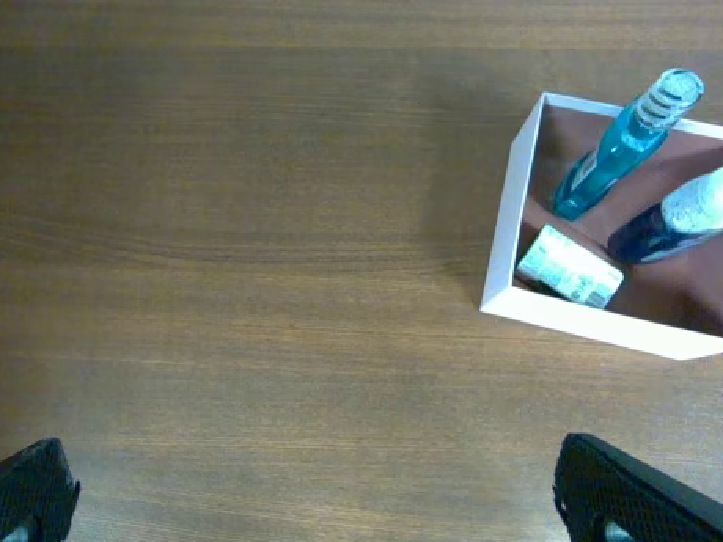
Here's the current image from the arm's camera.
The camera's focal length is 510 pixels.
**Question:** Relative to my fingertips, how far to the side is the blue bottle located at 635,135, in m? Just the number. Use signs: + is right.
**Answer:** 0.247

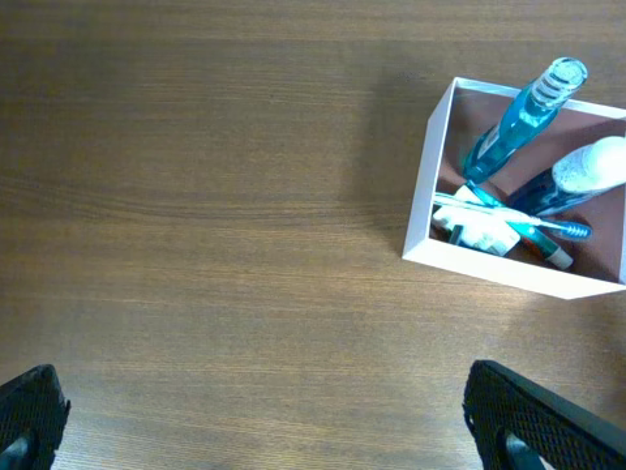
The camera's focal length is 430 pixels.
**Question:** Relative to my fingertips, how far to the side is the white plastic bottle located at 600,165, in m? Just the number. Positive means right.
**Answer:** 0.307

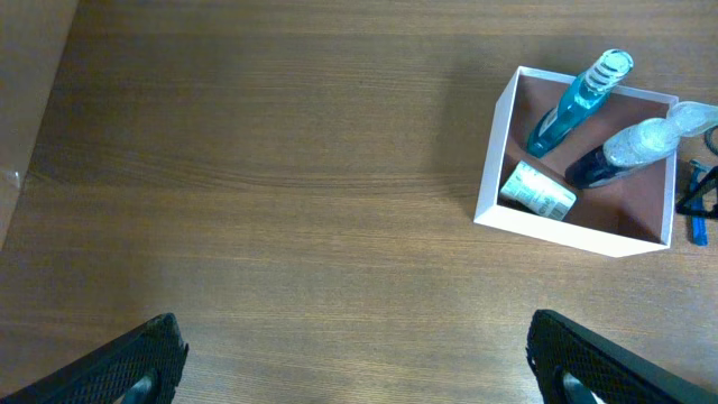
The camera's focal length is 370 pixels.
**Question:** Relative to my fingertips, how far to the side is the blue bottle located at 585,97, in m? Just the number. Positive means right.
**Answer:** 0.247

